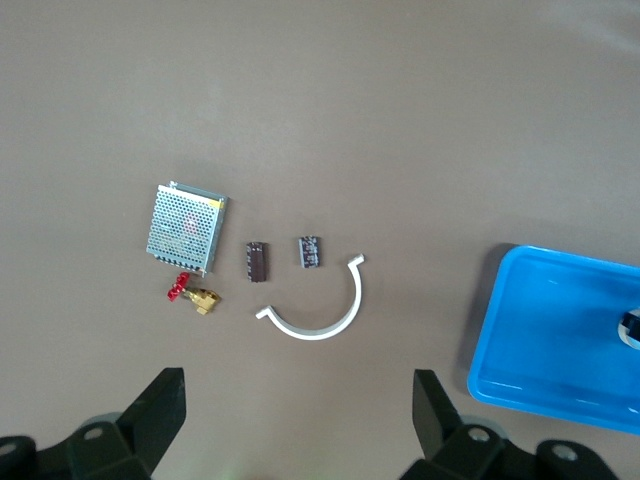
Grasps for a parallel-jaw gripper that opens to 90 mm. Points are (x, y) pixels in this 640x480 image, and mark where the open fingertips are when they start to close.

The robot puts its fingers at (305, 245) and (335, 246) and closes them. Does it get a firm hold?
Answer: No

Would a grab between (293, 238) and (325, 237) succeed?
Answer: Yes

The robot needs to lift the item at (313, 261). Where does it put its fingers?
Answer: [[295, 250], [324, 249]]

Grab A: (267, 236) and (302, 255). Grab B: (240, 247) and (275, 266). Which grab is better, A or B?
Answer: B

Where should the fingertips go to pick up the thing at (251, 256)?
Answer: [[245, 260], [272, 259]]

